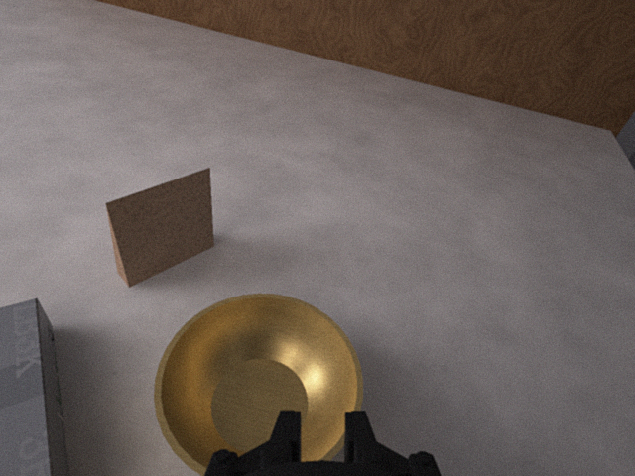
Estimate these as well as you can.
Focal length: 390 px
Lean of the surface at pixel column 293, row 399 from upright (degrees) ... 90
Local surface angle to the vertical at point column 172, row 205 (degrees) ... 0
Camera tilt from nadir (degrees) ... 48
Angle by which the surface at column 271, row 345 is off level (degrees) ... 42
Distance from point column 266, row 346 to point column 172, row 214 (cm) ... 10.2
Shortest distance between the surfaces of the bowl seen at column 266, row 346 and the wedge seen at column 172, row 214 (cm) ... 6.8
